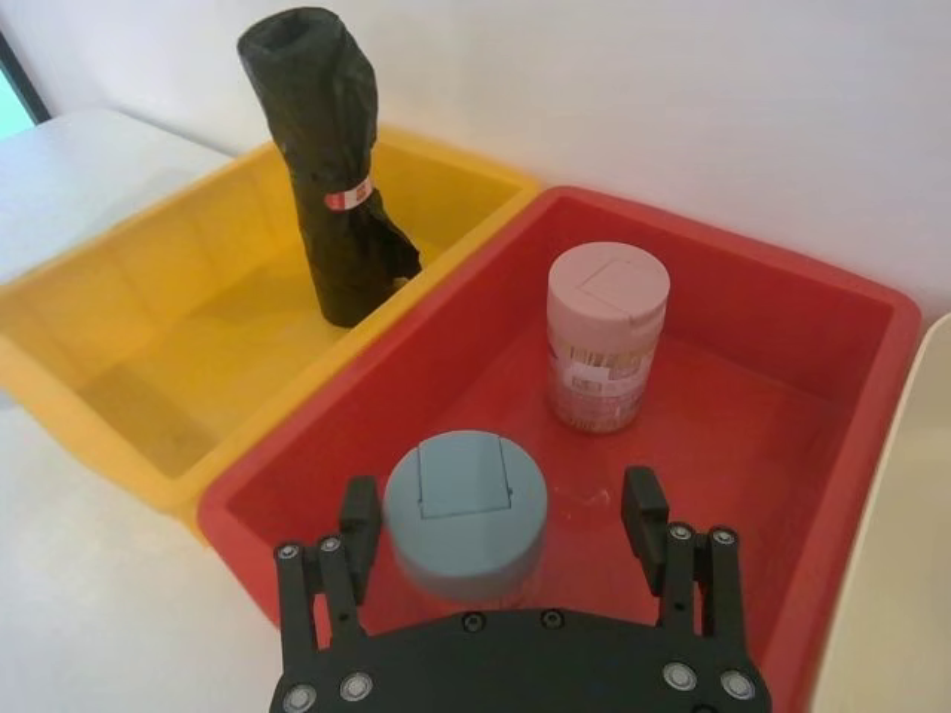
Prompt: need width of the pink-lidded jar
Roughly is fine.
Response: 5cm

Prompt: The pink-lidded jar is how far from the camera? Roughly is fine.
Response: 24cm

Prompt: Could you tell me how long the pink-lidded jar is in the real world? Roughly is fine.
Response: 9cm

